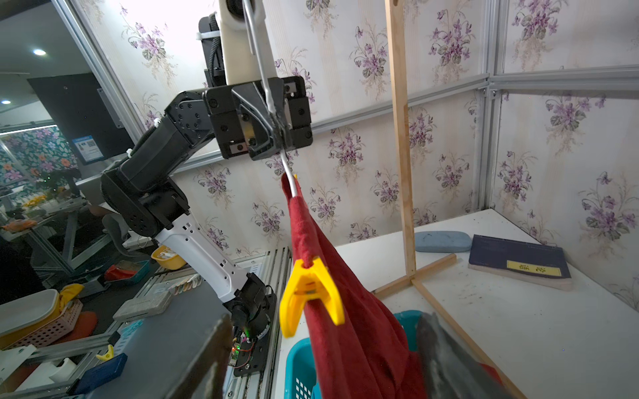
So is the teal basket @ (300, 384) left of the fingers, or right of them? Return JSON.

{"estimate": "left"}

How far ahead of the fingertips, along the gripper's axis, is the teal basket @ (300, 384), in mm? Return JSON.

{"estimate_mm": 143}

